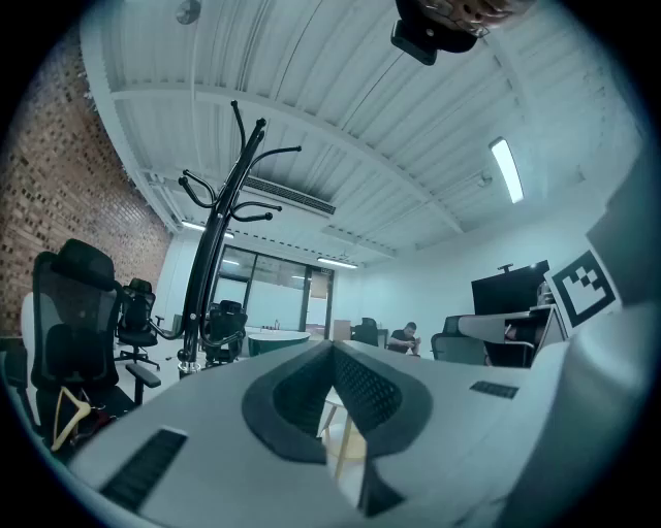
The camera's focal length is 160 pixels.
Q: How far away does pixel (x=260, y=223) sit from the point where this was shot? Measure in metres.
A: Around 4.48 m.
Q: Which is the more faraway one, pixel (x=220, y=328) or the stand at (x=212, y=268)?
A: Pixel (x=220, y=328).
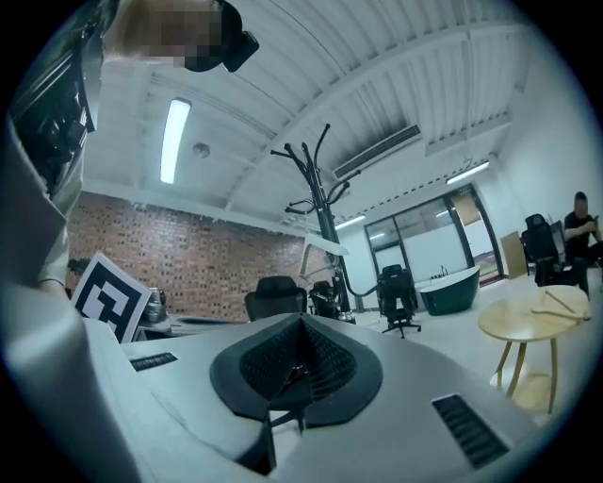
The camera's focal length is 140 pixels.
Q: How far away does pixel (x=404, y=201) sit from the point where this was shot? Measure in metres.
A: Around 4.61 m.
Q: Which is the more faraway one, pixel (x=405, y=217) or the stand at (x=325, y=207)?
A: Pixel (x=405, y=217).
